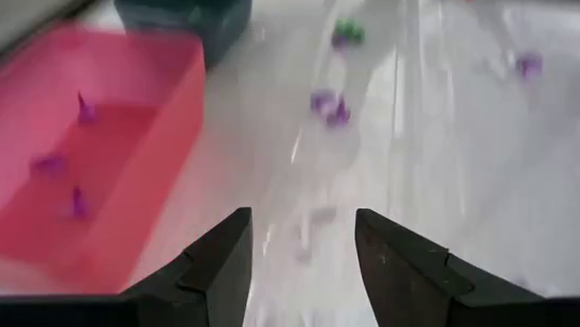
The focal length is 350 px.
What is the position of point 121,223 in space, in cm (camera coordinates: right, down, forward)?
(-8.7, 3.1, 17.4)

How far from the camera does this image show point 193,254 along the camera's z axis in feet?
0.237

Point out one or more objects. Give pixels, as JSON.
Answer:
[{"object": "pink bin", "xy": [158, 117]}]

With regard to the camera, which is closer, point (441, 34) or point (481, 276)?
point (481, 276)

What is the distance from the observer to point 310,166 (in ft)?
0.875

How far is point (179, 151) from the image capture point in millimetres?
242

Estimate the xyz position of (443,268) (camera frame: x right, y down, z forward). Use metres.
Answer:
(0.030, 0.021, 0.069)

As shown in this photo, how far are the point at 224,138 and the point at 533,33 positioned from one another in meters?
0.386

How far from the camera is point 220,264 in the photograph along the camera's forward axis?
68 mm

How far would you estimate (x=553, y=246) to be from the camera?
0.232 m

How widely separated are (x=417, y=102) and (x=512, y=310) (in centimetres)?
29.8

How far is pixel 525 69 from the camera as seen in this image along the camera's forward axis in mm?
363

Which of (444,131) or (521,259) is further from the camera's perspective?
(444,131)

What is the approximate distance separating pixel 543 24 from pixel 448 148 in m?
0.278

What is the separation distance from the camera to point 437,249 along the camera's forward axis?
79 mm

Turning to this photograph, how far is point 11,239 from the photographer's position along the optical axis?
21.0cm

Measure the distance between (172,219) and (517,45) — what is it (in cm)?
41.0

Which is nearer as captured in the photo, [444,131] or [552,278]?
[552,278]
